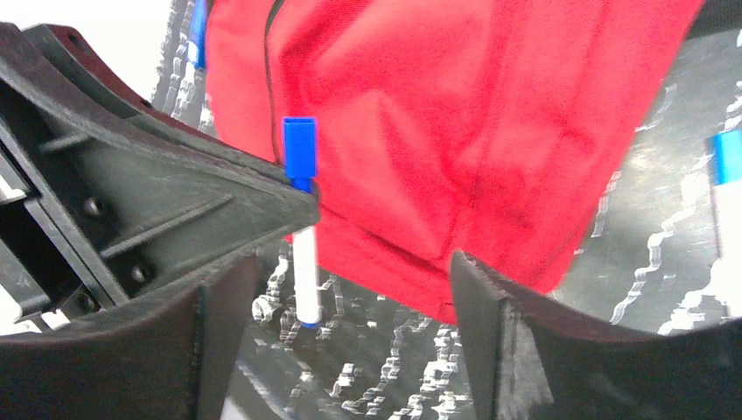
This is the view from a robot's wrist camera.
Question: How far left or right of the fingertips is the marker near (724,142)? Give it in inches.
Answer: Right 8.7 inches.

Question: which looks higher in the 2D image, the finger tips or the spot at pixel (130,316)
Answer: The finger tips.

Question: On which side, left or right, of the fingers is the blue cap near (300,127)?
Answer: Left.

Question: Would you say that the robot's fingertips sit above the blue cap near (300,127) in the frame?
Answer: No.

